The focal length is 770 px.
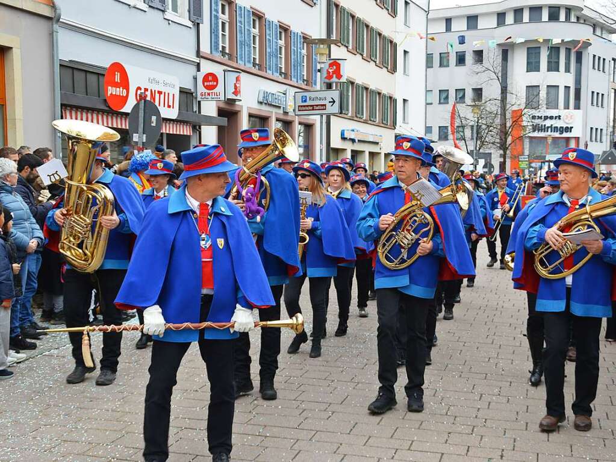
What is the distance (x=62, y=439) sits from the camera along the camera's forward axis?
530cm

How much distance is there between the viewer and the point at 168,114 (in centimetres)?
1878

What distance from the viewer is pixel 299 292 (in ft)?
25.0

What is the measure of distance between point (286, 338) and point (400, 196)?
9.78ft

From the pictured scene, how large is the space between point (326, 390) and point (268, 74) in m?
19.9

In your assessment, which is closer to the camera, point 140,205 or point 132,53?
point 140,205

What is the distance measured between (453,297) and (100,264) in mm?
5052

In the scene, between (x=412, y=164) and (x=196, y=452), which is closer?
(x=196, y=452)

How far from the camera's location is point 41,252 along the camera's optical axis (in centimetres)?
954

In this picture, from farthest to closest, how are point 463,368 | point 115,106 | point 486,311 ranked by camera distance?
point 115,106 > point 486,311 > point 463,368

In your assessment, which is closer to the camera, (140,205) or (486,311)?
(140,205)

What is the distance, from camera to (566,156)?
18.5 feet

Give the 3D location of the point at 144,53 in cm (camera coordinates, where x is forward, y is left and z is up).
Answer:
(1802, 382, 416)

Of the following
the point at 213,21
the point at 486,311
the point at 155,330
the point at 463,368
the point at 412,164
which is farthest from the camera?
the point at 213,21

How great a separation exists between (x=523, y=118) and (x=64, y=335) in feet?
180

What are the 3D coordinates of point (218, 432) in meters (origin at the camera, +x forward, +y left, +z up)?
(4.65, 0.54, -1.22)

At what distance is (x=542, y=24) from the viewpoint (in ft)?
228

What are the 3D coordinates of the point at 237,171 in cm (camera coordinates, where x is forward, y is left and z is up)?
(632, 58, 49)

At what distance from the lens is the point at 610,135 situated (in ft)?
255

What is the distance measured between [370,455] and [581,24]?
72.5 m

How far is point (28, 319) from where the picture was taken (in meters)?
8.42

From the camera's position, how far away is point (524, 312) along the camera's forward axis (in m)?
10.7

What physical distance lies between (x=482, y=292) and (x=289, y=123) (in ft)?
53.9
